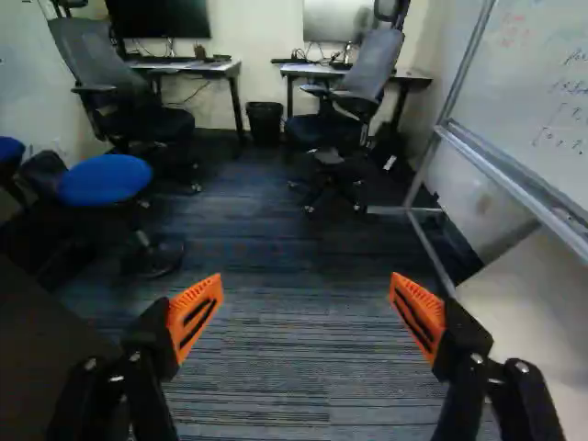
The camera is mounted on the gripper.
[request] If I'm looking through this camera, how far away is the waste bin at x=265, y=123?
[reply] It's 2.293 m away.
[request] Okay, the spot at pixel x=178, y=120 versus the blue stool at x=106, y=179: which one's closer to the camera?
[reply] the blue stool at x=106, y=179
[request] Report the depth value at the spot at pixel x=529, y=146.
[reply] Around 0.697 m.
[request] Depth estimate for the spot at pixel x=58, y=284, please.
[reply] It's roughly 1.087 m from the lens.
[request] Can you tell how far the spot at pixel x=459, y=104 is from the camera?
[reply] Somewhere near 1.029 m.
[request] Looking at this photo, would you say the spot at pixel x=385, y=228 is nearer to the camera than the whiteboard at x=543, y=102? Yes or no?
[reply] no
[request] Which has more distance from the camera: the spot at pixel x=329, y=197 or the spot at pixel x=61, y=413?
[reply] The spot at pixel x=329, y=197.
[request] Length of the straight line joining the spot at pixel x=58, y=284 and the spot at pixel x=459, y=104?
[reply] I'd say 2.181 m.
